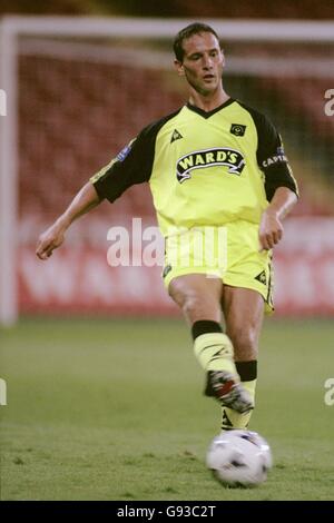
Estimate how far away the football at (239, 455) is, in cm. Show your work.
Edge pixels: (205, 458), (272, 458)
Actual size ≈ 27.3 cm
Size in the image = 272 − 205 = 67 px
Focal length ≈ 2300 px
Depth = focal length × actual size / size in the image = 2300 × 27.3 / 67 = 937.2 cm
